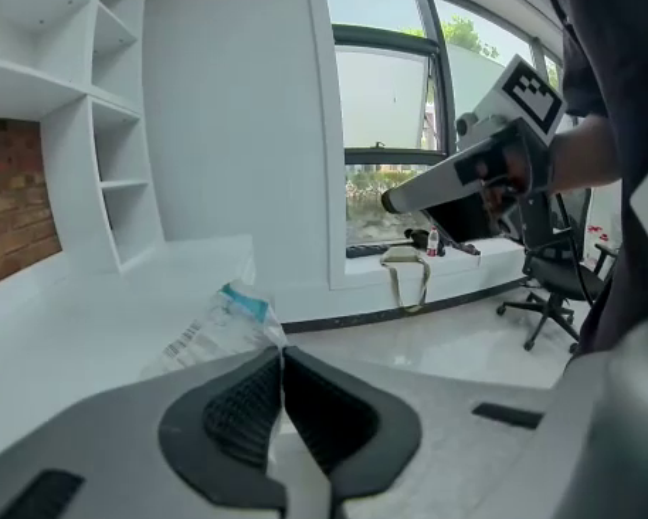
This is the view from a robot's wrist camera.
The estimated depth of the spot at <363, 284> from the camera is 135 cm.
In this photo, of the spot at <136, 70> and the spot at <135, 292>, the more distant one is the spot at <136, 70>.
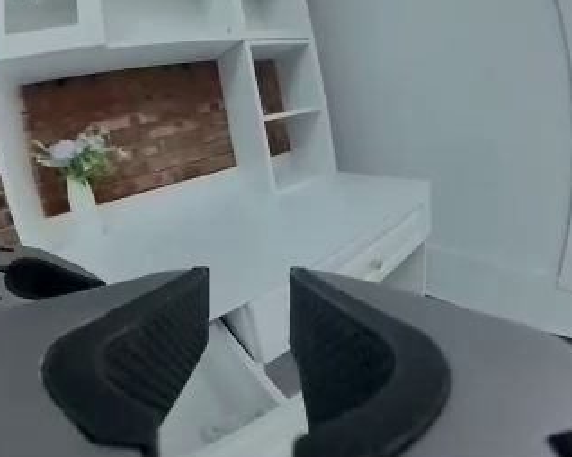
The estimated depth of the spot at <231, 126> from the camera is 93 cm.
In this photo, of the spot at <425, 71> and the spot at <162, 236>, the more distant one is the spot at <425, 71>.
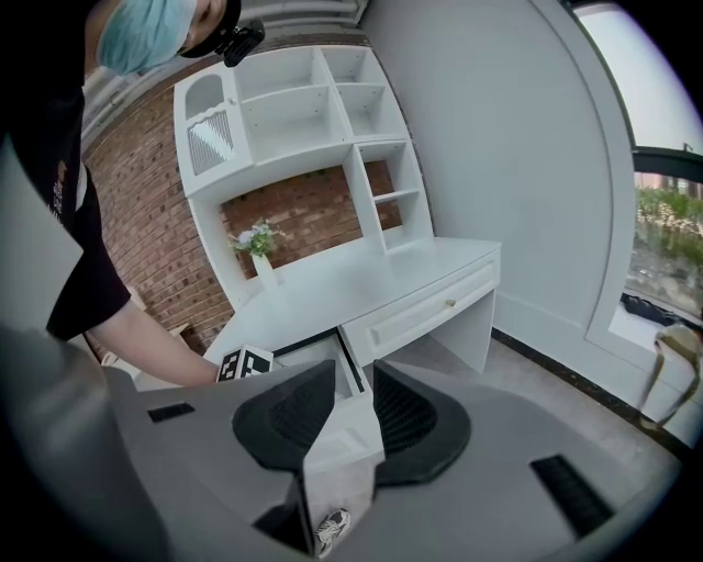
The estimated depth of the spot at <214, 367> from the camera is 22 cm.
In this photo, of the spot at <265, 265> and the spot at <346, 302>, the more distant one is the spot at <265, 265>.
